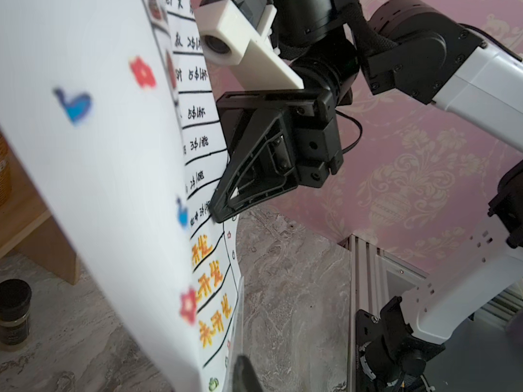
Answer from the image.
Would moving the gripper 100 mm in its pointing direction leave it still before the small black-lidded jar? yes
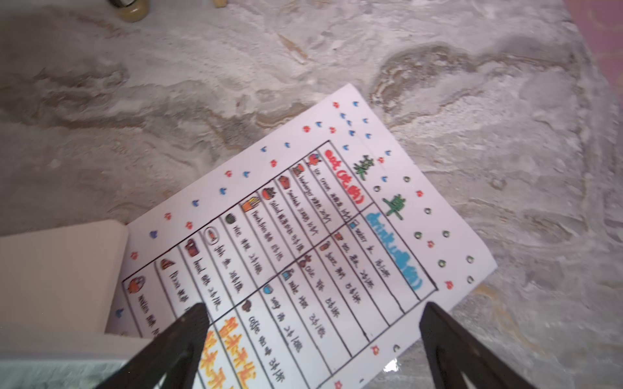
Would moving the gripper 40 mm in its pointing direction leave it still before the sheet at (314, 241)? yes
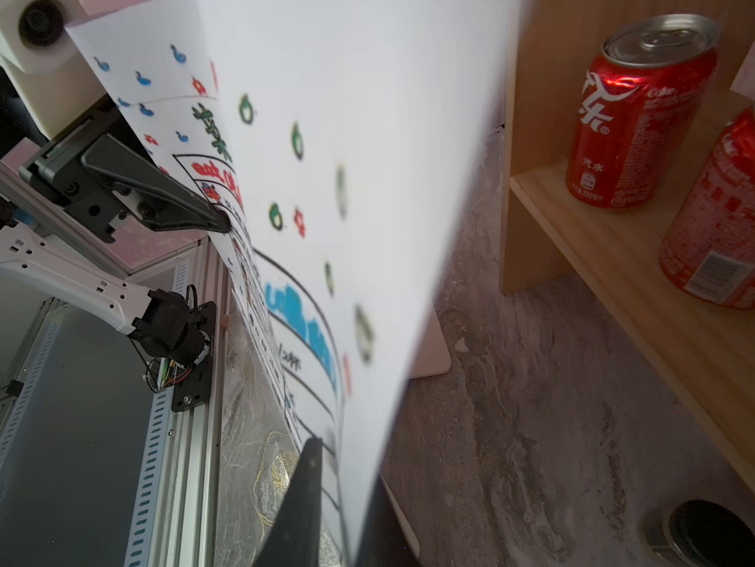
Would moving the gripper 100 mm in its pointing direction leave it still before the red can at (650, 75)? yes
